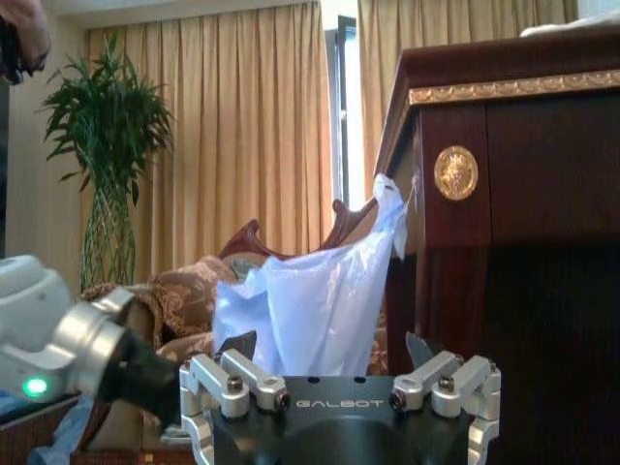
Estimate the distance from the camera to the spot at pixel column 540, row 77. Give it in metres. About 0.33 m.
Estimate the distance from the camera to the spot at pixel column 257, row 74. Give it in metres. About 2.72 m.
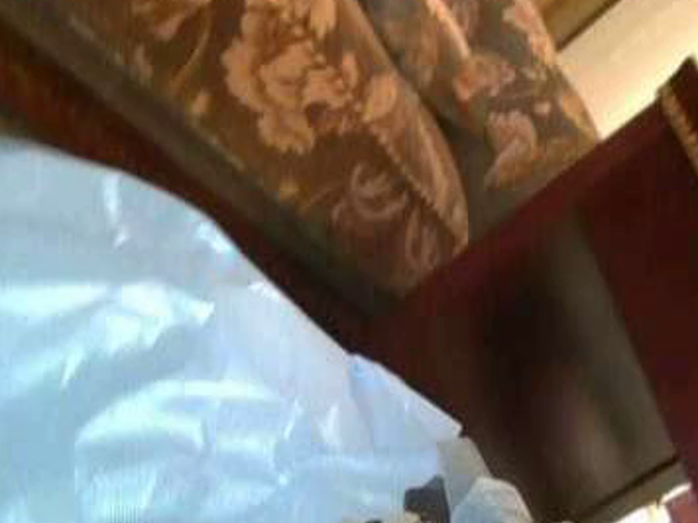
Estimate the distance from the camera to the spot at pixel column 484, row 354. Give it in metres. About 0.70 m.
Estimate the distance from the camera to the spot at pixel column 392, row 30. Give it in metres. About 1.16 m.
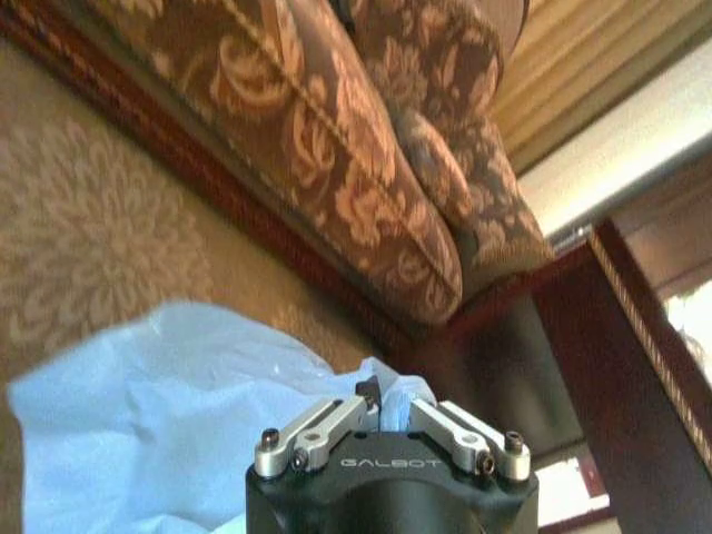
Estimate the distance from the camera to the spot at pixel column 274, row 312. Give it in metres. About 1.07 m.
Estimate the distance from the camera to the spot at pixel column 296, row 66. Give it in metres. About 0.69 m.
